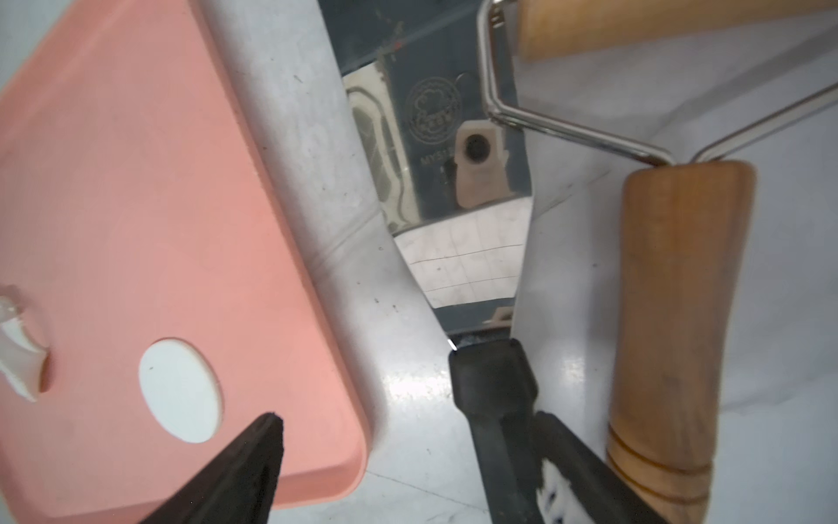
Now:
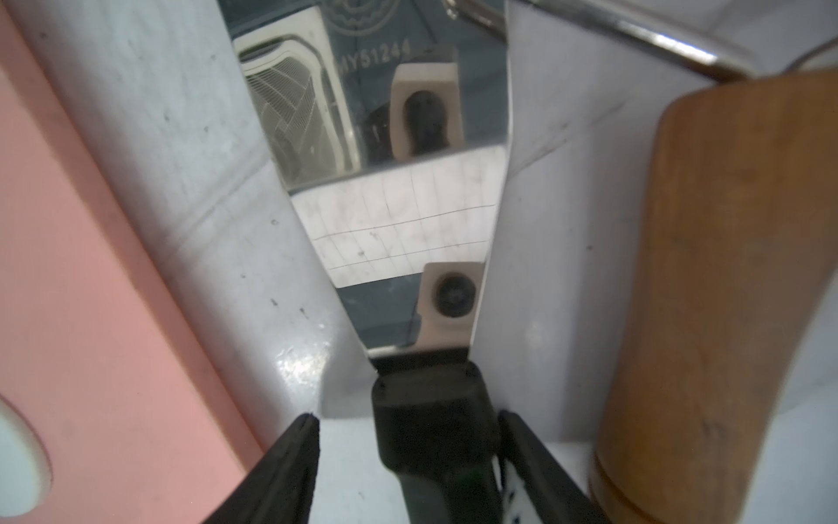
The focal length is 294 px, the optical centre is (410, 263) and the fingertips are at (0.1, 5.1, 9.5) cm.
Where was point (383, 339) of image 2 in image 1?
[453, 324]
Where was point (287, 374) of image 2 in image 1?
[382, 349]
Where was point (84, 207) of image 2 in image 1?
[283, 240]
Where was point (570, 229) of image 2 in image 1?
[579, 252]
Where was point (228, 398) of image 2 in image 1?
[344, 364]
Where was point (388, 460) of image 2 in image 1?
[459, 402]
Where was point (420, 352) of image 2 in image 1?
[479, 331]
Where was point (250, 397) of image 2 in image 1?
[357, 364]
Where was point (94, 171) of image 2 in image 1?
[282, 219]
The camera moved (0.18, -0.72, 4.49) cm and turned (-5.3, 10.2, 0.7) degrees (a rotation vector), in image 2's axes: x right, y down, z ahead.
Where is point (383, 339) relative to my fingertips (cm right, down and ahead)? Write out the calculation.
Same point in image 1: (453, 324)
Lens distortion: small
With the camera's turn undone = (453, 324) rotated by (5.3, -10.2, -0.7) degrees = (401, 295)
Shift in y = 295 - 339 = -44 px
Pixels from centre = 295 - 263 = 32 px
Depth = (focal length * move down - pixels from centre * move ahead) / shift = (294 * (-0.72) - 32 * 4.49) / (-44) = (-211.68 - 143.68) / (-44) = -355.36 / (-44) = 8.1 cm
Right of the camera ≈ -0.7 cm
Down from the camera ≈ 1.9 cm
Offset = (right, down, depth) - fingertips = (-0.7, 1.9, 8.1) - (0.1, 5.1, 9.5) = (-0.8, -3.2, -1.4) cm
Would closing now pinch that exact spot? no
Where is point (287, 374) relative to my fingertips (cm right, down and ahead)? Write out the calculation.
Same point in image 1: (382, 349)
Lens distortion: small
With the camera's turn undone = (382, 349) rotated by (5.3, -10.2, -0.7) degrees = (330, 323)
Shift in y = 323 - 374 = -51 px
Pixels from centre = 323 - 263 = 60 px
Depth = (focal length * move down - pixels from centre * move ahead) / shift = (294 * (-0.72) - 60 * 4.49) / (-51) = (-211.68 - 269.4) / (-51) = -481.08 / (-51) = 9.4 cm
Right of the camera ≈ -3.9 cm
Down from the camera ≈ 3.3 cm
Offset = (right, down, depth) - fingertips = (-3.9, 3.3, 9.4) - (0.1, 5.1, 9.5) = (-4.0, -1.8, -0.1) cm
Would closing now pinch that exact spot? maybe
